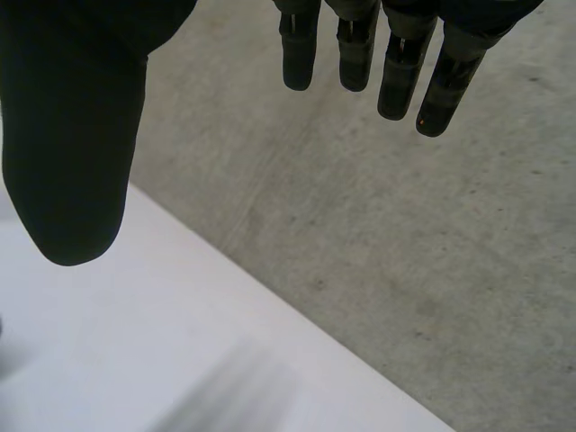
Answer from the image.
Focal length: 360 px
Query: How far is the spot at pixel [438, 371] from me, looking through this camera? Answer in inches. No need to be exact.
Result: It's roughly 25 in from the lens.
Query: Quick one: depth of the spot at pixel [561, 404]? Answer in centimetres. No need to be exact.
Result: The camera is 58 cm from the spot at pixel [561, 404].
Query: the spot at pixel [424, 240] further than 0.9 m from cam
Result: No
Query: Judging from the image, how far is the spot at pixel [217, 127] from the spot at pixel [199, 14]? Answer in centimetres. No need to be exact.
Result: It comes to 24 cm.
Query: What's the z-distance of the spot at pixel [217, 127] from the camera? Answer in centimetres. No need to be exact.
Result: 74 cm.
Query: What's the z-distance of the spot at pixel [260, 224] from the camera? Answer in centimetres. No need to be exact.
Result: It's about 73 cm away.
